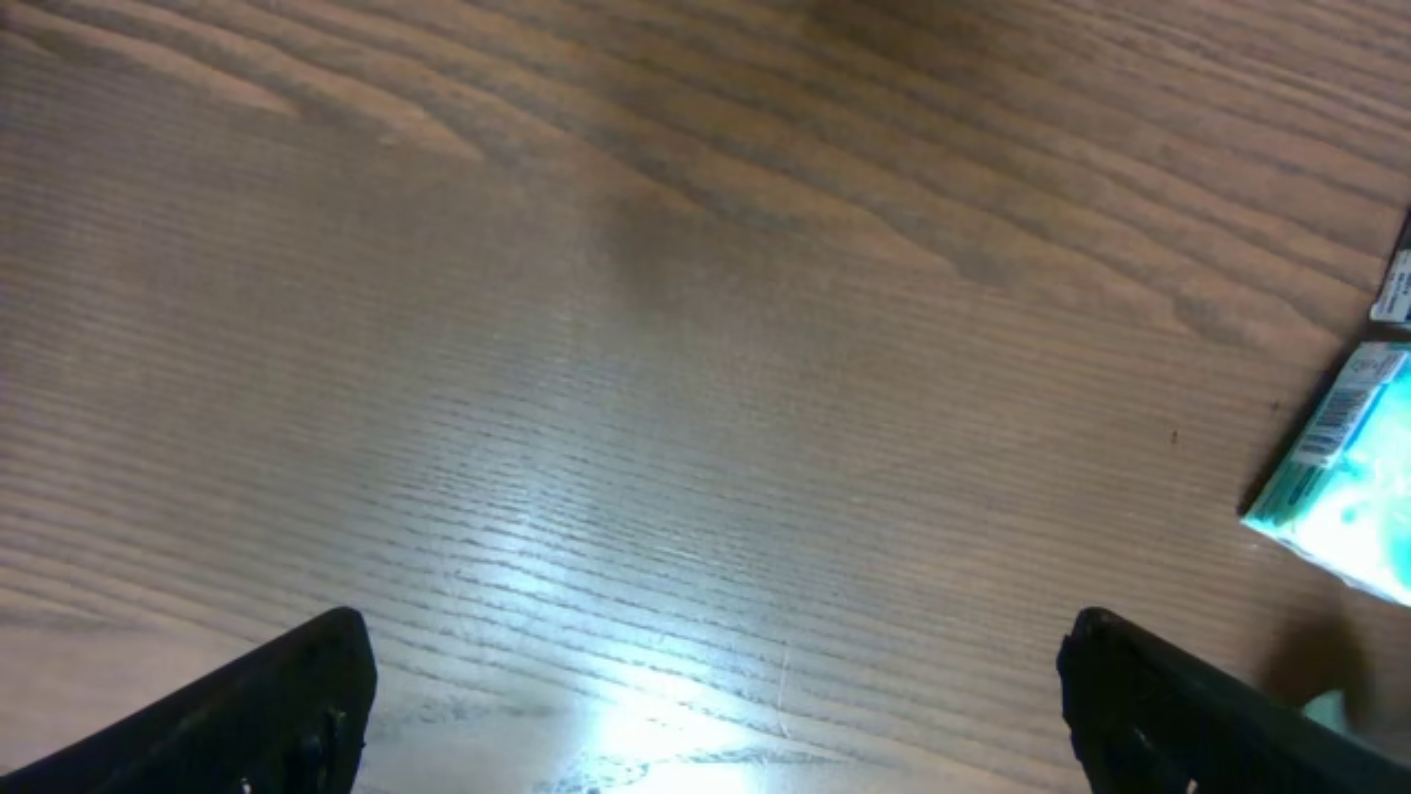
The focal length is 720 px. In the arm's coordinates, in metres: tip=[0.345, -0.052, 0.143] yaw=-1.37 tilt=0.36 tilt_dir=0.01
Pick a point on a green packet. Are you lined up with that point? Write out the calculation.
Green packet: at (1330, 508)
Going straight down, the gripper lands at: (677, 449)
Gap right in the image ~ 0.215 m
Gap up in the image ~ -0.015 m
Image right, in the arm's axes = (cos(yaw), sin(yaw)) = (cos(-1.37), sin(-1.37)) = (0.199, -0.980)
Image up, in the arm's axes = (-sin(yaw), cos(yaw)) = (0.980, 0.199)
Move = gap right * image right + gap up * image up = 0.215 * (0.199, -0.980) + (-0.015) * (0.980, 0.199) = (0.028, -0.214) m
Target = tip + move = (0.345, -0.052) + (0.028, -0.214) = (0.373, -0.266) m
Distance to move = sqrt(0.028**2 + (-0.214)**2) = 0.216 m
Lined up (within 0.02 m)? 0.216 >= 0.02, so no
